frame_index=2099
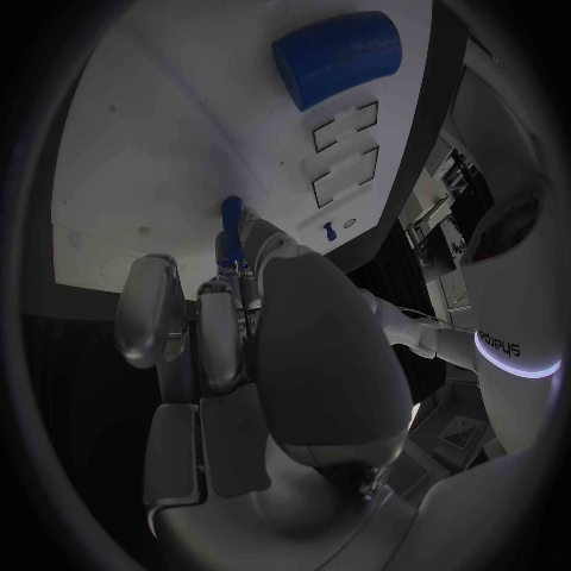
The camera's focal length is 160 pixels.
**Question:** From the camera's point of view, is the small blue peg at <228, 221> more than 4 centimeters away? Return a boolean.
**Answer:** true

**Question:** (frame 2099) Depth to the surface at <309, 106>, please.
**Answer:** 6.1 centimeters

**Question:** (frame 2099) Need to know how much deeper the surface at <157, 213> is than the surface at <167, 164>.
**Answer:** 2.2 centimeters

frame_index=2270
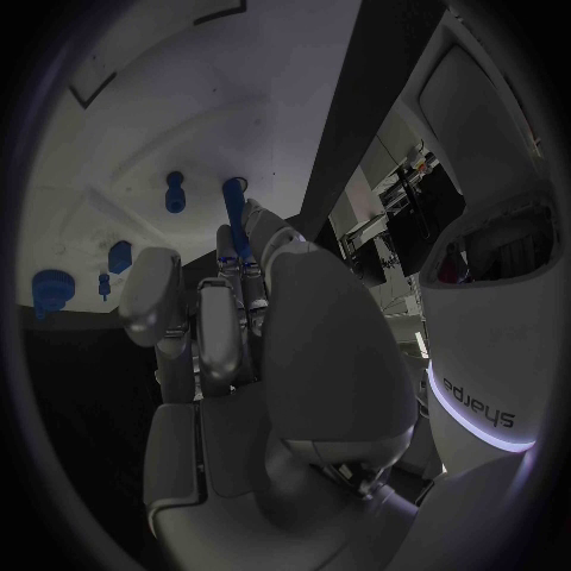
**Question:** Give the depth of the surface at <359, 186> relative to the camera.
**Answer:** 124.8 centimeters

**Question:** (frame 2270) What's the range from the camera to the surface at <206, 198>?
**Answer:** 12.2 centimeters

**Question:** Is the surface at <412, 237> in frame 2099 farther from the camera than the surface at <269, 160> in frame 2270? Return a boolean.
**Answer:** true

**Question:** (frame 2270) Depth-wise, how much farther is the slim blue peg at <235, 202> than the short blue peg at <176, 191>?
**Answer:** 3.5 centimeters

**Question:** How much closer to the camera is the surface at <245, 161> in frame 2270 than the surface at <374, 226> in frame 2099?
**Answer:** 21.9 centimeters

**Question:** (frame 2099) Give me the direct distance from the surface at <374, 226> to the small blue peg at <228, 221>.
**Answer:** 34.0 centimeters

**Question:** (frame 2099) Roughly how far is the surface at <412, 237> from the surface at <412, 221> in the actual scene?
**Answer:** 12.5 centimeters

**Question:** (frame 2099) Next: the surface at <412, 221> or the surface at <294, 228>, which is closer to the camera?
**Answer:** the surface at <294, 228>

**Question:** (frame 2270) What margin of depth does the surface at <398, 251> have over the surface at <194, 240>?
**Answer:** 76.7 centimeters

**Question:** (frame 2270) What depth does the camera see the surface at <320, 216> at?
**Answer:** 30.0 centimeters

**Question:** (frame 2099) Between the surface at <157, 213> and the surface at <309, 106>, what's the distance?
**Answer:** 11.1 centimeters

